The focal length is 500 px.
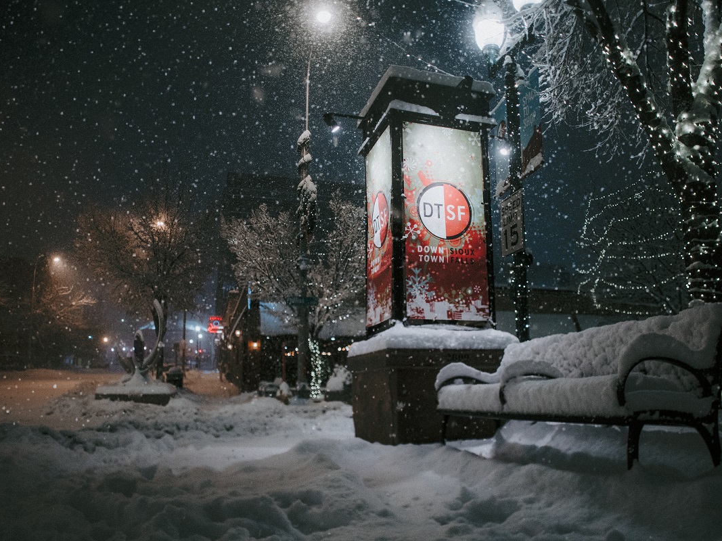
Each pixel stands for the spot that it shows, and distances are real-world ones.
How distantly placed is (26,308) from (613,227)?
4283cm

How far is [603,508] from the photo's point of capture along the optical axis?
288 cm

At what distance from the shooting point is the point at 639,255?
22455 millimetres

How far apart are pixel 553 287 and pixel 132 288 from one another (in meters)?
26.3

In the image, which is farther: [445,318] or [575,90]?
[575,90]

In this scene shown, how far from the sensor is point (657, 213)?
22.1 meters

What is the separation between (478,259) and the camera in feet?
23.3

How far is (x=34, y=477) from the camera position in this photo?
4.15 metres

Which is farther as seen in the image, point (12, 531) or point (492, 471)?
point (492, 471)

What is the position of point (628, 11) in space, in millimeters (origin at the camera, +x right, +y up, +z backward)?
(4638, 4492, -8647)

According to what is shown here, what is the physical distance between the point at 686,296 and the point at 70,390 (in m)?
25.1

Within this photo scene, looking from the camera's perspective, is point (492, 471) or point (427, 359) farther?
point (427, 359)

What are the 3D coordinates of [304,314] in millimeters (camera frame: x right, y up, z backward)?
(-2011, -1562, -17738)

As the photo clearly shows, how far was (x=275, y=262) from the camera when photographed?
24.4 meters

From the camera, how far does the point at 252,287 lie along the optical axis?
24.8m

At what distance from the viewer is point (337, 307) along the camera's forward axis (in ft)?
80.4

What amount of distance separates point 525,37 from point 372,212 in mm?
3759

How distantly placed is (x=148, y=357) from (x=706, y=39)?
52.7ft

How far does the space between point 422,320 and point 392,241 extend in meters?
1.16

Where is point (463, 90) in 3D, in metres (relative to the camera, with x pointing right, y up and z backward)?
(1.59, 2.77, -7.67)

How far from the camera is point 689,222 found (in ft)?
20.4

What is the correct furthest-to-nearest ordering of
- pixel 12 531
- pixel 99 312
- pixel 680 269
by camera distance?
pixel 99 312, pixel 680 269, pixel 12 531

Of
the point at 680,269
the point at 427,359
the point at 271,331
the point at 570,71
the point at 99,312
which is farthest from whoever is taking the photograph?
the point at 99,312
